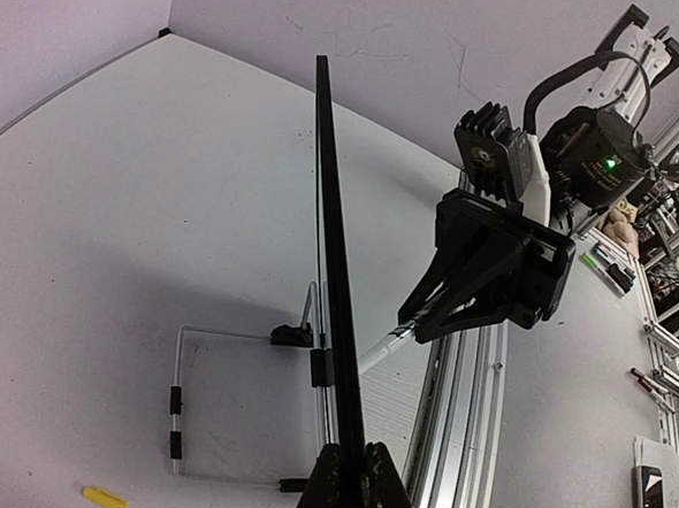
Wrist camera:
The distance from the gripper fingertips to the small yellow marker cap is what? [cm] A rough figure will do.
31
